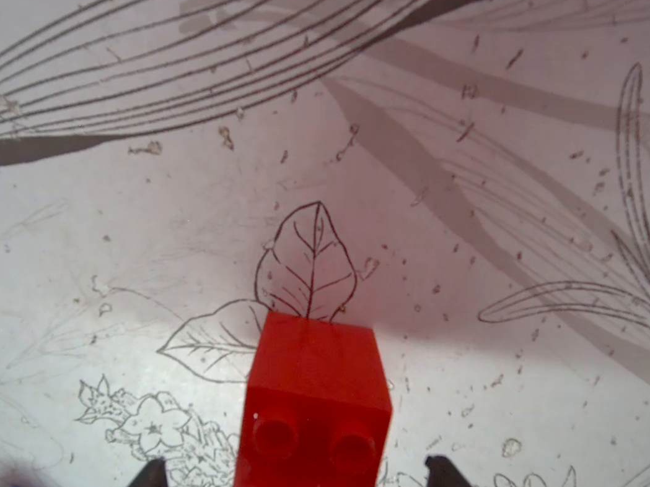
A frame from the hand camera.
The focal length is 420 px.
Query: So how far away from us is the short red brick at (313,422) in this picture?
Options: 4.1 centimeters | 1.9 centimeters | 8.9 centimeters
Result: 8.9 centimeters
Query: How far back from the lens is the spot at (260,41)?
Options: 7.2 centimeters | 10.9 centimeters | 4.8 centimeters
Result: 10.9 centimeters
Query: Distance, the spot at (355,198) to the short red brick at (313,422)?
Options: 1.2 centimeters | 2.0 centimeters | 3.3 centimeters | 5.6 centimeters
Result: 5.6 centimeters
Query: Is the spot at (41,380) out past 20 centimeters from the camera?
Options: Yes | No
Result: No
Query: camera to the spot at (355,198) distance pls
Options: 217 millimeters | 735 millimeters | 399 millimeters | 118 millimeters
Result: 118 millimeters
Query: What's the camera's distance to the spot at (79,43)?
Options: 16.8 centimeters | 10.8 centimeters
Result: 10.8 centimeters
